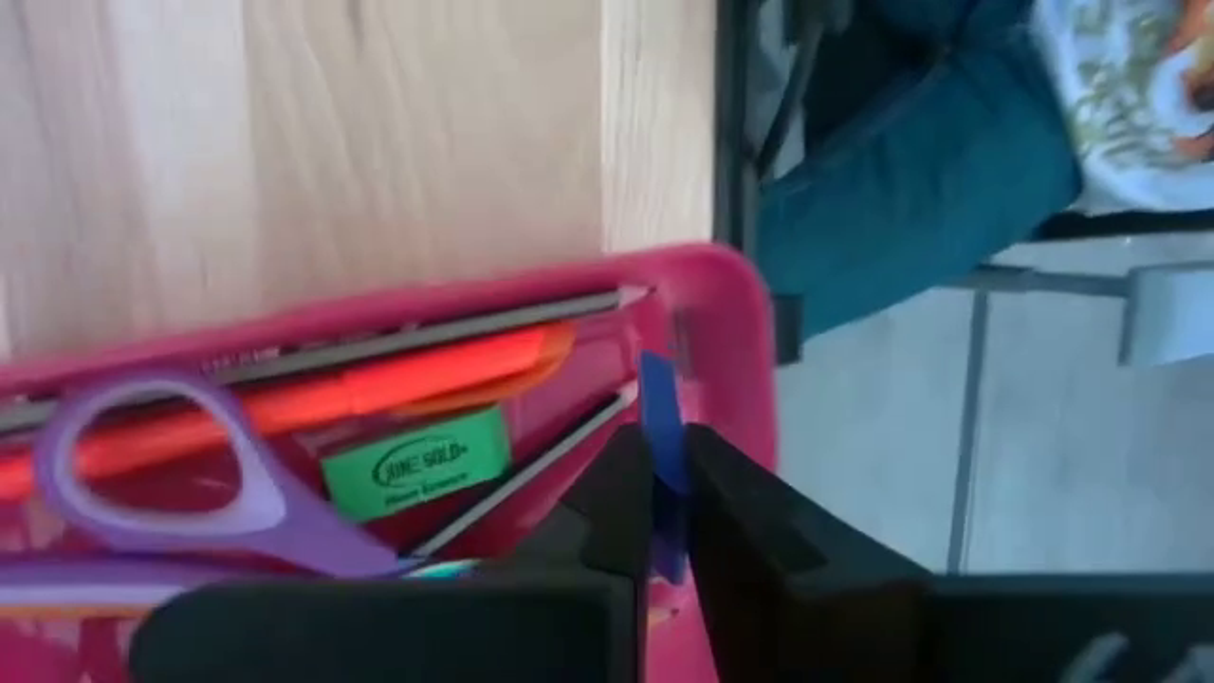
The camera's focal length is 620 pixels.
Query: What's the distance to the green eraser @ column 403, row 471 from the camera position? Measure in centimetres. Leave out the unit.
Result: 16.2
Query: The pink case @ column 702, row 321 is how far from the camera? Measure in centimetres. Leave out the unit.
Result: 19.2
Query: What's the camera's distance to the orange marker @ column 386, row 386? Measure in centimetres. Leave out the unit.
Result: 15.3
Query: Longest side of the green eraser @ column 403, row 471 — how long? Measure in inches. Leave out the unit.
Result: 1.8
